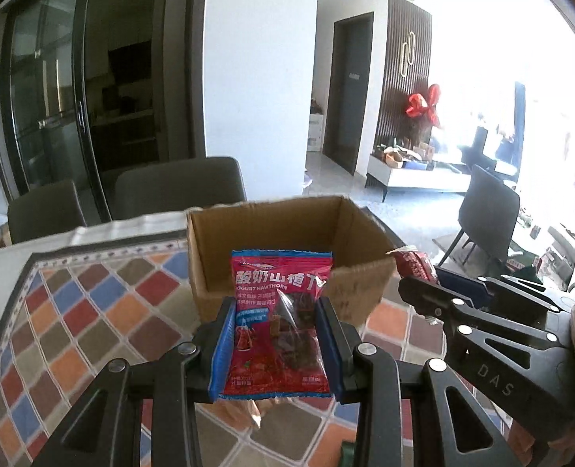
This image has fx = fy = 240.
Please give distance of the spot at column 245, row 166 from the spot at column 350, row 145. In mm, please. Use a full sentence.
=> The spot at column 245, row 166 and the spot at column 350, row 145 sit about 2180 mm from each other.
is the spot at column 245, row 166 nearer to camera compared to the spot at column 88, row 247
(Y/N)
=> N
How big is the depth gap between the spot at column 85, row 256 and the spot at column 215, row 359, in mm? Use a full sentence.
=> The offset in depth of the spot at column 85, row 256 relative to the spot at column 215, row 359 is 341 mm.
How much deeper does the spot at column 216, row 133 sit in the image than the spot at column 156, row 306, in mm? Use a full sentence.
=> From the camera, the spot at column 216, row 133 is more distant than the spot at column 156, row 306 by 841 mm.
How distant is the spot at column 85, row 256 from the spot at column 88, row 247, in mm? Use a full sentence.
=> The actual distance between the spot at column 88, row 247 and the spot at column 85, row 256 is close to 40 mm.
